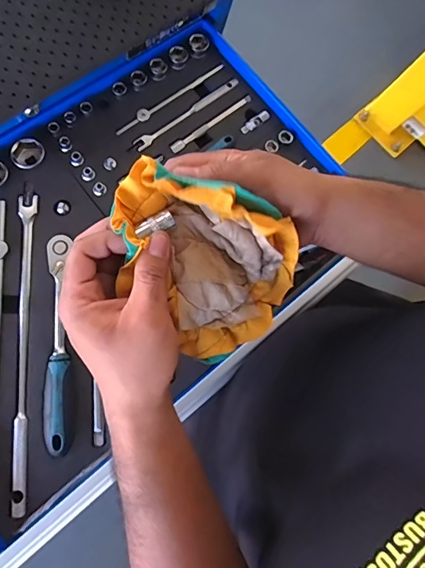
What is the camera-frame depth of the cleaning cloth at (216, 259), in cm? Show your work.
Edge pixels: (114, 194), (291, 288)
True span parallel to the image plane ≈ 14.3 cm
Span in pixels = √((291 - 114)² + (288 - 194)²) = 200 px
Focal length ≈ 420 px
Depth = focal length × true span / span in pixels = 420 × 14.3 / 200 = 30.0 cm
